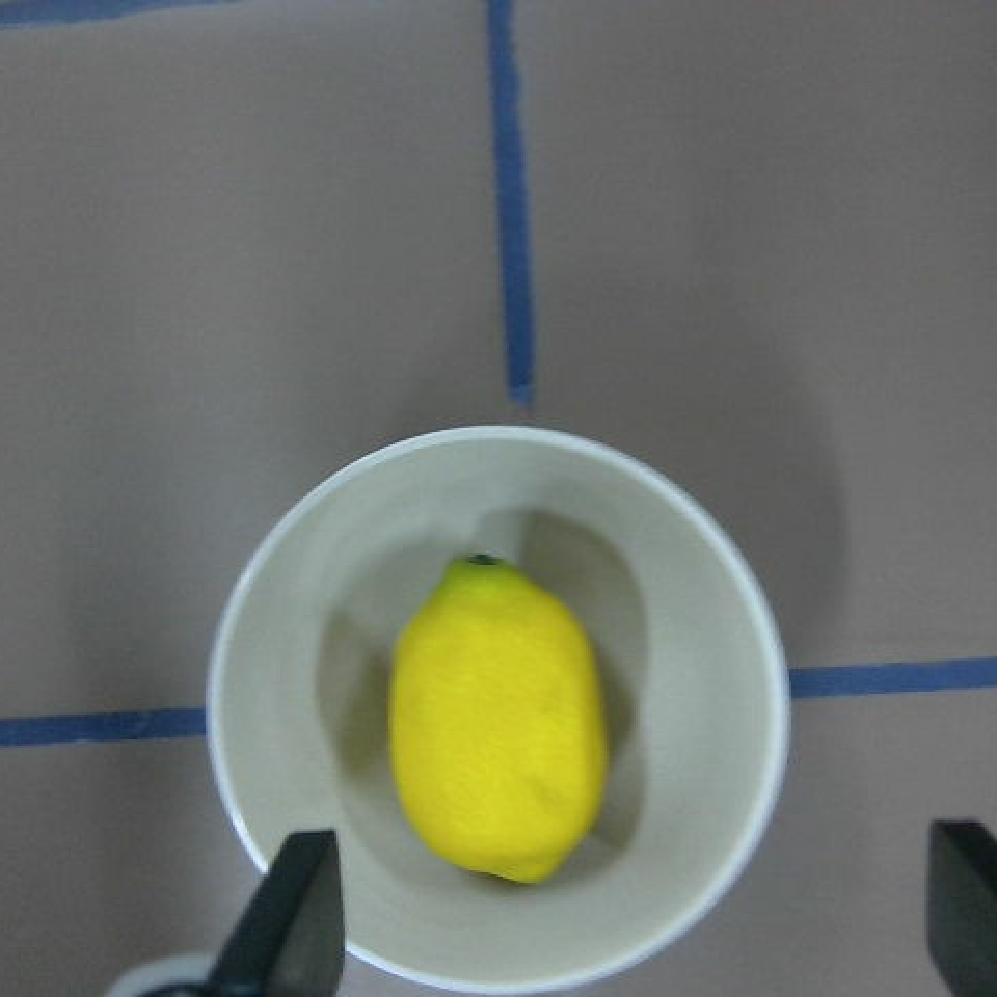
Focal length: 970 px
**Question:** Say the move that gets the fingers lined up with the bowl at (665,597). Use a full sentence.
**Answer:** Lining up the fingers on the bowl means moving them 22 millimetres to the right and 11 millimetres up.

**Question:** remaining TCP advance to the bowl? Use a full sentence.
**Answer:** In the pointing direction, the distance still to close between the jaws and the bowl is 144 millimetres.

